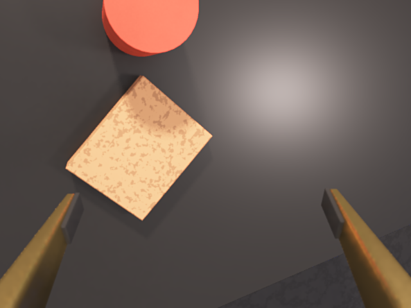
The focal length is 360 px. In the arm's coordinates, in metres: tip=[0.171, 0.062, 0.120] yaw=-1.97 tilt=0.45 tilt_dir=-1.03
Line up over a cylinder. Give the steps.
Cylinder: pixel (148, 24)
Spot straight below the gripper: (155, 141)
Error right in the picture ≈ -0.007 m
Error up in the picture ≈ 0.078 m
Picture right, in the arm's axes = (cos(yaw), sin(yaw)) = (cos(-1.97), sin(-1.97)) = (-0.389, -0.921)
Picture up, in the arm's axes = (-sin(yaw), cos(yaw)) = (0.921, -0.389)
Move = error right * picture right + error up * picture up = -0.007 * (-0.389, -0.921) + 0.078 * (0.921, -0.389) = (0.075, -0.024) m
Target = tip + move = (0.171, 0.062) + (0.075, -0.024) = (0.246, 0.038) m
Length of the move = sqrt(0.075^2 + (-0.024)^2) = 0.079 m
Lined up already (within 0.02 m)? 0.079 >= 0.02, so no
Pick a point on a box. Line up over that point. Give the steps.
Box: pixel (139, 149)
Spot straight below the gripper: (155, 141)
Error right in the picture ≈ -0.012 m
Error up in the picture ≈ -0.005 m
Picture right, in the arm's axes = (cos(yaw), sin(yaw)) = (cos(-1.97), sin(-1.97)) = (-0.389, -0.921)
Picture up, in the arm's axes = (-sin(yaw), cos(yaw)) = (0.921, -0.389)
Move = error right * picture right + error up * picture up = -0.012 * (-0.389, -0.921) + (-0.005) * (0.921, -0.389) = (0.000, 0.013) m
Target = tip + move = (0.171, 0.062) + (0.000, 0.013) = (0.171, 0.075) m
Length of the move = sqrt(0.000^2 + 0.013^2) = 0.013 m
Lined up already (within 0.02 m)? 0.013 < 0.02, so yes
